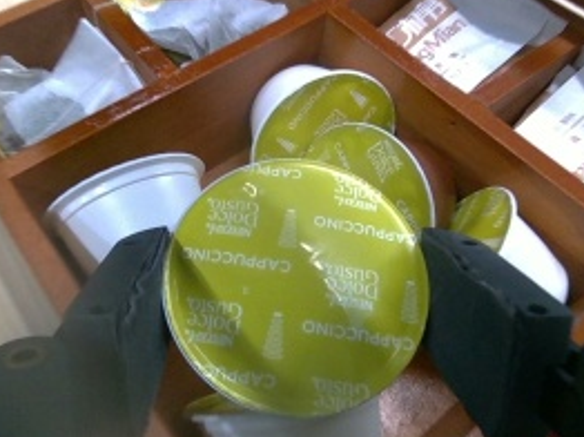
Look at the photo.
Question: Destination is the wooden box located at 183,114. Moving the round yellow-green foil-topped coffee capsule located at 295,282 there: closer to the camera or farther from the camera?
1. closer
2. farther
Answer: 2. farther

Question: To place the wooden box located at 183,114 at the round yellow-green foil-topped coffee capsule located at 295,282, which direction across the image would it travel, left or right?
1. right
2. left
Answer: 1. right

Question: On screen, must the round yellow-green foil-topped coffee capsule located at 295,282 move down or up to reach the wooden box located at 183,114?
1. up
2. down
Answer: 1. up

